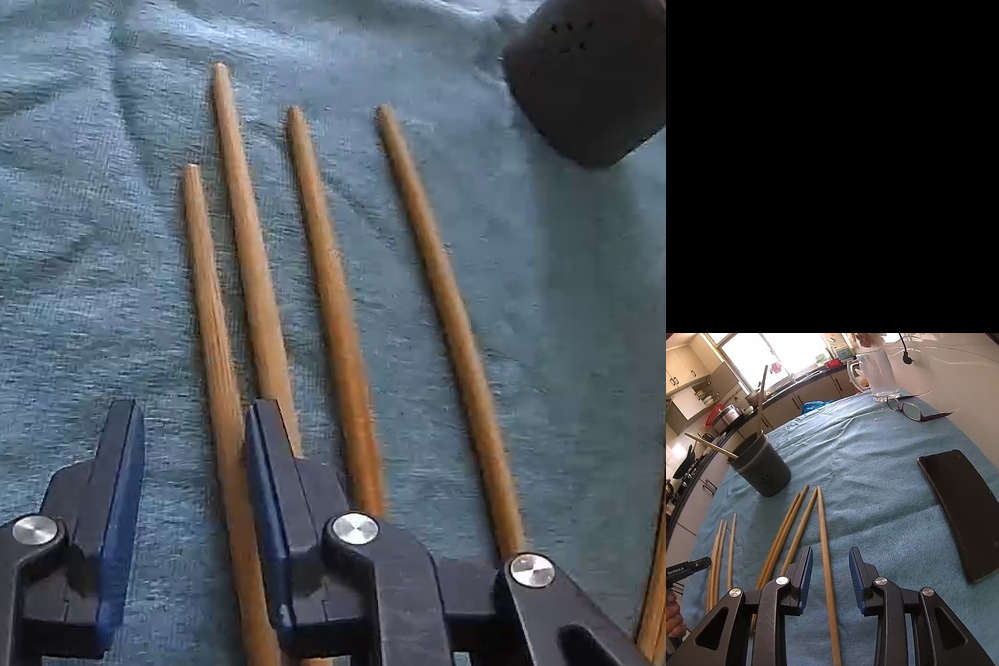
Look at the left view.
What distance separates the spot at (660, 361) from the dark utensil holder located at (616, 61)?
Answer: About 118 millimeters.
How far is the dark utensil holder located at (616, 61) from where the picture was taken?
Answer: About 184 millimeters.
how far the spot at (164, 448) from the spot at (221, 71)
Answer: About 112 millimeters.
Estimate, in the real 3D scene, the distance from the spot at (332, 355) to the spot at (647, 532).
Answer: About 145 millimeters.
